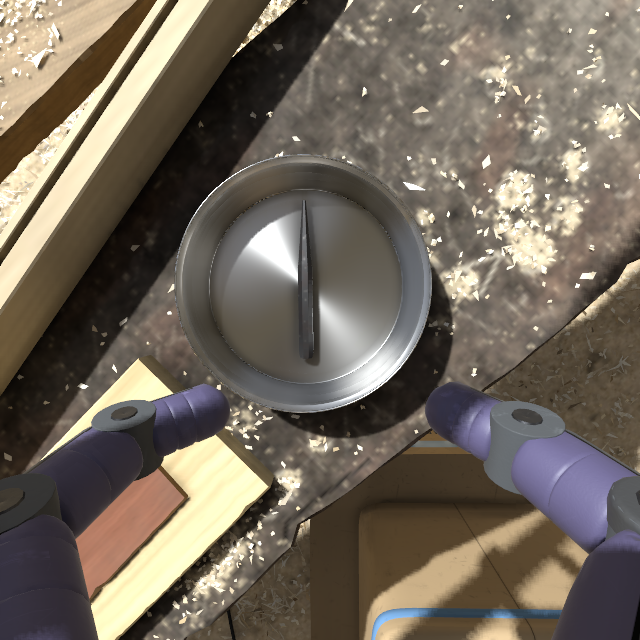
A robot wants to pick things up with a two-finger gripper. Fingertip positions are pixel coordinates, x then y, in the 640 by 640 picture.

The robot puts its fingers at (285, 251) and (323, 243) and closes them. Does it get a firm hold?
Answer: Yes

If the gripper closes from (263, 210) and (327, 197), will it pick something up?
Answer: No

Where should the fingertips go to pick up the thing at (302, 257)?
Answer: [[283, 279], [329, 278]]

